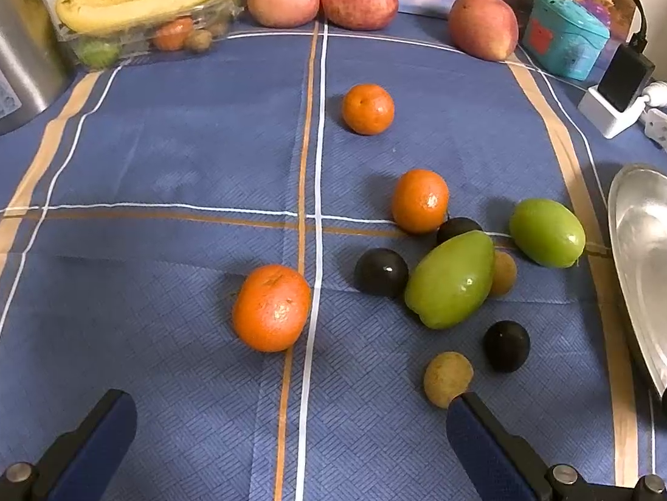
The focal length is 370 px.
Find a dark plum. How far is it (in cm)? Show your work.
Location: (380, 272)
Endpoints: (355, 265), (408, 279)
Span in the image = √((408 − 355)² + (279 − 265)²) = 55 px
True span ≈ 2.7 cm
Distance from the camera = focal length × true span / span in the image = 370 × 2.7 / 55 = 18.2 cm
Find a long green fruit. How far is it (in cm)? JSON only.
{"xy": [451, 279], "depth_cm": 15.9}
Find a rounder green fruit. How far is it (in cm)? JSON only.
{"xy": [546, 232], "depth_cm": 17.4}
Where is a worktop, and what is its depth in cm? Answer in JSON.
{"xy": [172, 232], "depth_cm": 21.5}
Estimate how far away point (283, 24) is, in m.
0.309
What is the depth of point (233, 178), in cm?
23.0
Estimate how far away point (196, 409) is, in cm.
17.2
